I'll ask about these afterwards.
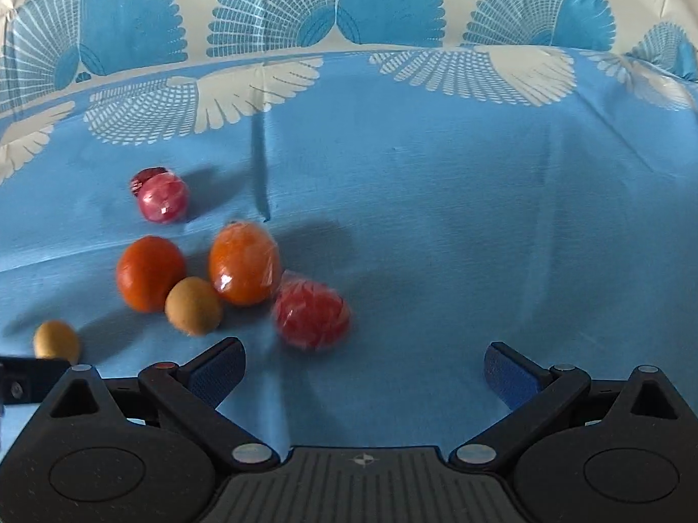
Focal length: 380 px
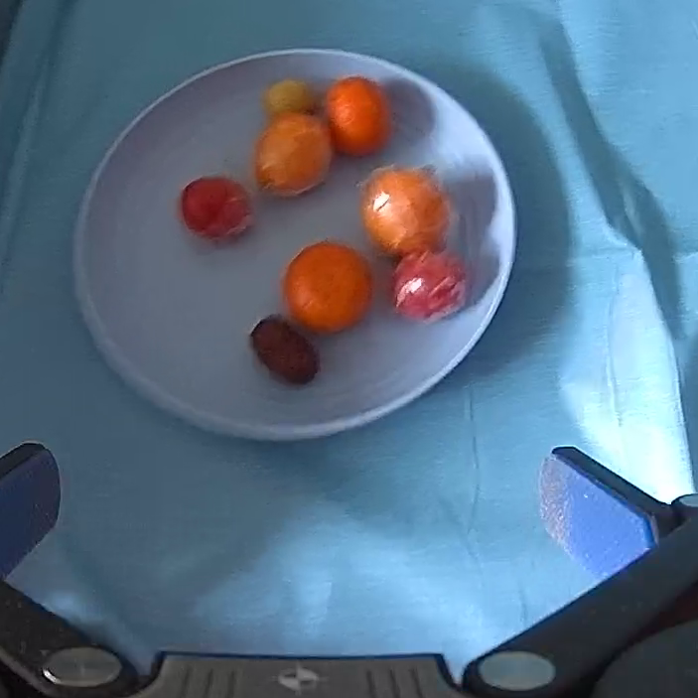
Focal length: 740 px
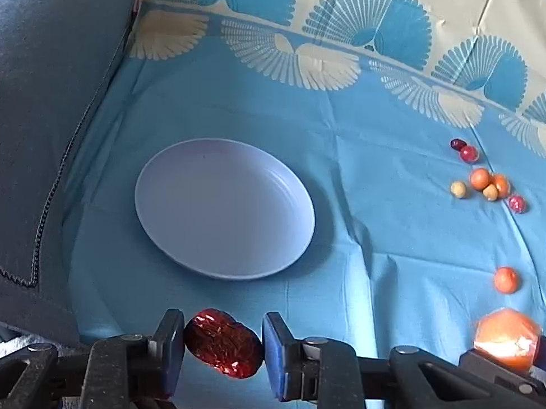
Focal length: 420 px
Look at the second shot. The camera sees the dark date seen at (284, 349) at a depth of 30.0 centimetres.
